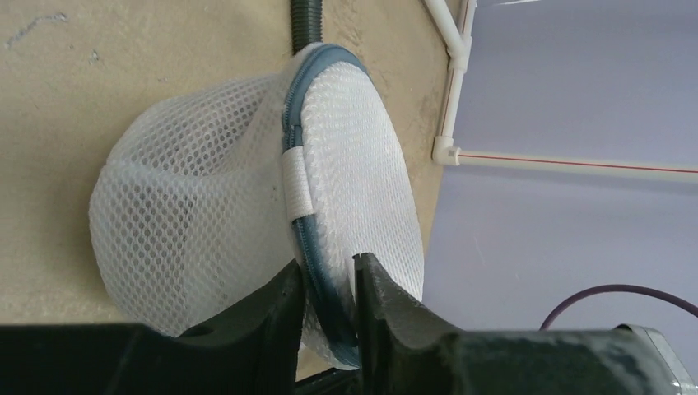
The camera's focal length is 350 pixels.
Operator: what is distance between the point at 410,21 and the point at 579,118
Report lengths in centimetres. Just the number.
Robot: 39.3
Operator: Where along the depth axis is the point at 579,118, counting from the camera (centimetres)? Just the number.
Robot: 65.8
Operator: Report the point-to-point distance between the point at 319,122 and the point at 239,69. Report lengths in centimetres. Just the number.
Robot: 15.9
Operator: Not the pixel distance, the real one: how far is the point at 669,62 from the point at 420,123 (centimetres)? Just the number.
Robot: 45.5
Operator: What's the z-distance of the point at 420,123 from the camera (centimetres)? Just the number.
Robot: 58.0
Operator: please estimate depth for the point at 568,132
Report lengths in centimetres. Just the number.
Robot: 66.2
Operator: What's the camera depth reading for the point at 319,122 (centimetres)? Just the number.
Robot: 13.5
